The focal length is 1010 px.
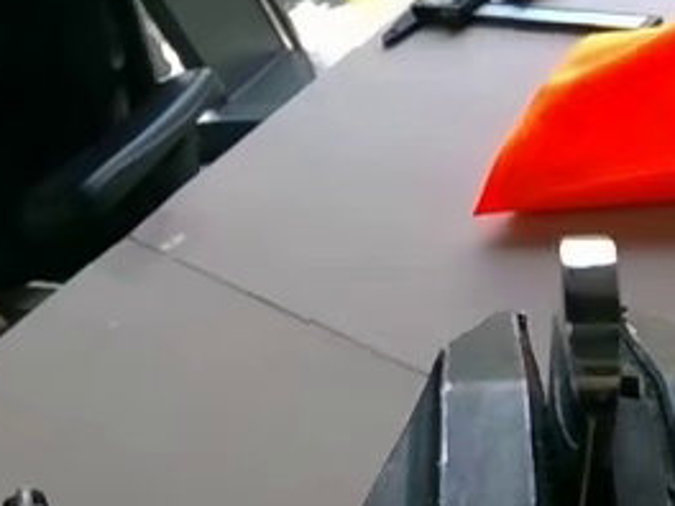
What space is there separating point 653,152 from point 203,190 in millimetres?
363

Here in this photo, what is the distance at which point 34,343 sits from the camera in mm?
635

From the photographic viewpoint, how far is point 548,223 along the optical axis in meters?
0.458

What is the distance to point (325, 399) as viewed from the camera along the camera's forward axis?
0.444 m

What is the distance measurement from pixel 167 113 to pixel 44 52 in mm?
119

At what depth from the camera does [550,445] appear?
0.075 meters

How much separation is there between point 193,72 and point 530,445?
0.930 m

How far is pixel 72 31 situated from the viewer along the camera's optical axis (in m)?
0.940

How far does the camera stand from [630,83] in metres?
0.427

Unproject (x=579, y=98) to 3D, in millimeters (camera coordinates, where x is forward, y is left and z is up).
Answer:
(443, -107, 68)

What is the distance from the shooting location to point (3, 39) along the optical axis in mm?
935

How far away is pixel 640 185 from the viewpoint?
1.380 feet

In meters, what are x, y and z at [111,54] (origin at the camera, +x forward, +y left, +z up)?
(0.957, 0.204, 0.180)

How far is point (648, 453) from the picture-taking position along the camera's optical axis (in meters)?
0.070

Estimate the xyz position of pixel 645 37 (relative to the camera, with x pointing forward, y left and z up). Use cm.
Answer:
(43.1, -13.4, 9.4)

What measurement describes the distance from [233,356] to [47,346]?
0.550ft
